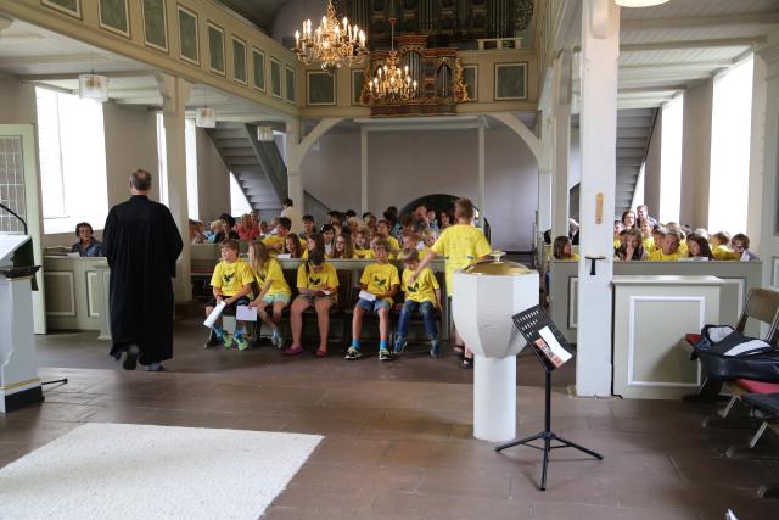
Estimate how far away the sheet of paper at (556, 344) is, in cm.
358.9
